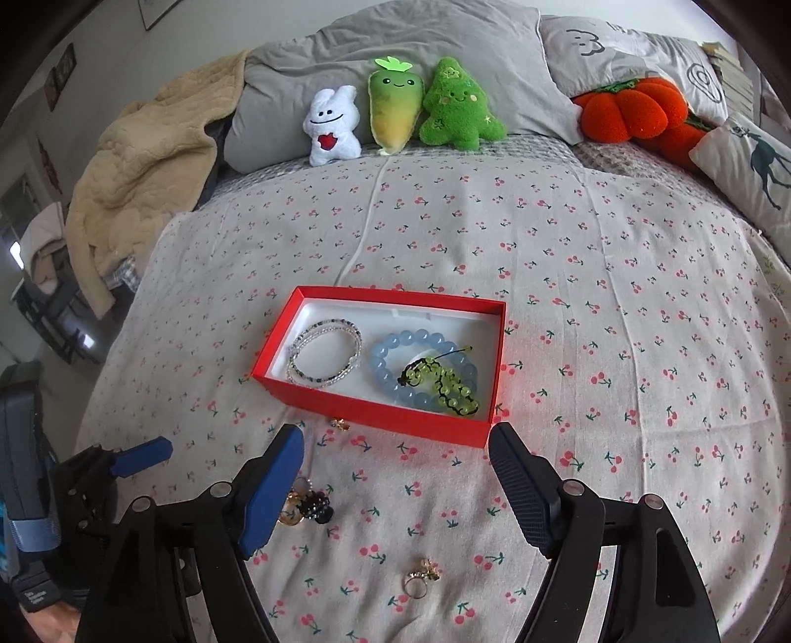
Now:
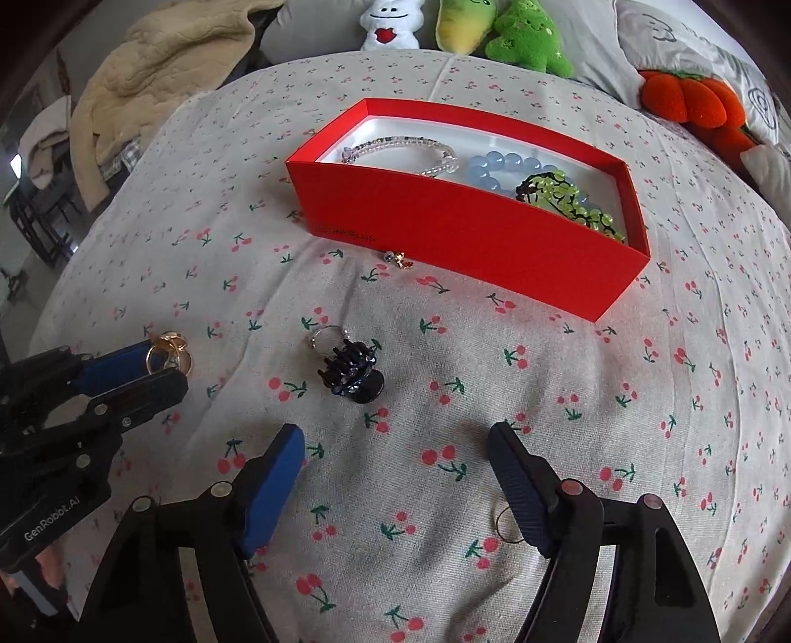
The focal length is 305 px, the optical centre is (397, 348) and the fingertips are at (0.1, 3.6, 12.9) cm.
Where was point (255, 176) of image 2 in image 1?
[238, 346]
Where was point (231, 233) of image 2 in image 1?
[230, 407]
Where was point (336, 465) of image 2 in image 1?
[315, 556]
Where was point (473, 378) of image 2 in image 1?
[385, 505]
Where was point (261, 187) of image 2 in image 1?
[244, 360]
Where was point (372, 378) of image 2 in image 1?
[327, 511]
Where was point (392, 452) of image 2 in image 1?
[343, 549]
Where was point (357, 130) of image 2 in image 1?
[298, 318]
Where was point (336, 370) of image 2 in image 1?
[306, 506]
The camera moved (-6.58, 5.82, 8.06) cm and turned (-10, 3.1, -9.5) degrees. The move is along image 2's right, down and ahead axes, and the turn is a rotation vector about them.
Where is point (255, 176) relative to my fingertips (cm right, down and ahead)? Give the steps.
Match in image 1: (238, 346)
Lens distortion: too large to triangulate
Depth ≈ 20.3 cm
Right of the camera ≈ -11.7 cm
Down from the camera ≈ -14.2 cm
From the fingertips = (right, down, depth) - fingertips = (-11.7, -14.2, 20.3) - (0.1, 3.6, 12.9) = (-11.8, -17.8, 7.4) cm
Is that point where the fingertips would close? no
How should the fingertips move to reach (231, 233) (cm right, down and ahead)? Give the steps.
Match in image 1: (230, 407)
Lens distortion: too large to triangulate
Depth ≈ 17.1 cm
Right of the camera ≈ -11.1 cm
Down from the camera ≈ -7.6 cm
From the fingertips = (right, down, depth) - fingertips = (-11.1, -7.6, 17.1) - (0.1, 3.6, 12.9) = (-11.2, -11.2, 4.2) cm
Is that point where the fingertips would close? no
